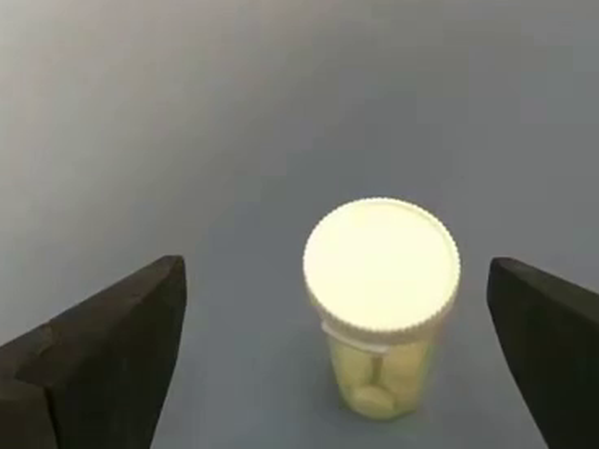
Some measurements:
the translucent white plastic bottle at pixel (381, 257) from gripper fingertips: 0.019m
